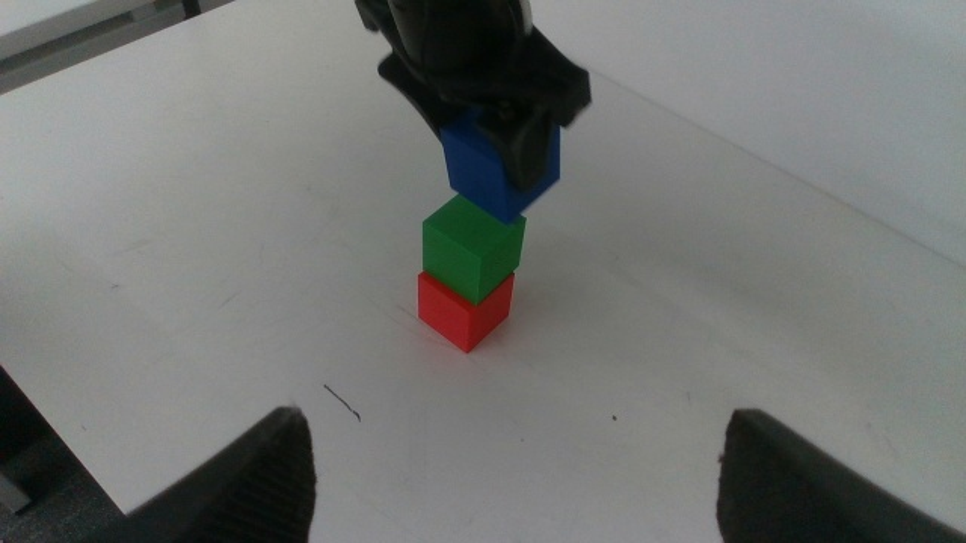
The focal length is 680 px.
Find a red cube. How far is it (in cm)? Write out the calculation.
Position in the image: (464, 322)
Edge pixels: (419, 311), (508, 314)
Size in the image = √((508 − 419)² + (314 − 311)²) = 89 px
True size ≈ 6.6 cm
Distance = focal length × true size ÷ size in the image = 680 × 6.6 ÷ 89 = 50.4 cm
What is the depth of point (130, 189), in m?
0.580
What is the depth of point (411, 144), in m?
0.648
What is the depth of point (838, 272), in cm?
58.3
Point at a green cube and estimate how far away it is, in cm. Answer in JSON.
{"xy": [471, 243], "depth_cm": 42.4}
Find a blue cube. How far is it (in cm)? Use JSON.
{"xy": [474, 165], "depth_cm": 37.3}
